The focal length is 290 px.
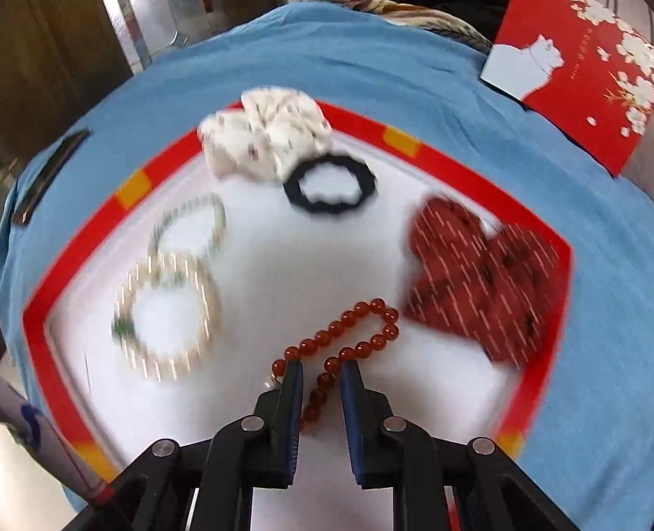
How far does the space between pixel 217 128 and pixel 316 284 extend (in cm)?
11.3

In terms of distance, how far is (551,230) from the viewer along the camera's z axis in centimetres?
14.2

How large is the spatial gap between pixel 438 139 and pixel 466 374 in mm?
189

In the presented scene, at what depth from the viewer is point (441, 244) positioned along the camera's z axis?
0.133 m

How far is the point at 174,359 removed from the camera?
12.9cm

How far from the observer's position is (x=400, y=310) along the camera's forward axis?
0.463 feet

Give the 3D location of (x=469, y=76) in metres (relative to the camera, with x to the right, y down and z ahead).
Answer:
(0.198, -0.271, 0.309)

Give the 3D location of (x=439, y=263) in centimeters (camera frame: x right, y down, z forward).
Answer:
(5.2, -0.2, 12.8)

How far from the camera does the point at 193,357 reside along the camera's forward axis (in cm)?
12.9

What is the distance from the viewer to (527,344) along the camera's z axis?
11.4 centimetres

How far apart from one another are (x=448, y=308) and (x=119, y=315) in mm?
177

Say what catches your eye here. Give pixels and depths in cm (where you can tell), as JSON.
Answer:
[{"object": "tray", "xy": [87, 245], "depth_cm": 15.5}, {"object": "red bead bracelet", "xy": [362, 311]}]

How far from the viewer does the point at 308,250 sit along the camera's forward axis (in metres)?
0.159

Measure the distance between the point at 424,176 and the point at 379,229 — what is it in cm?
5.8

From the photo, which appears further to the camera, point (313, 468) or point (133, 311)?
point (133, 311)

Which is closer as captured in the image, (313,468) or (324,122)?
(313,468)

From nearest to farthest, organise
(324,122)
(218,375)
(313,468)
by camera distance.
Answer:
1. (313,468)
2. (218,375)
3. (324,122)

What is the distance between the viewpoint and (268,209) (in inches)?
6.84
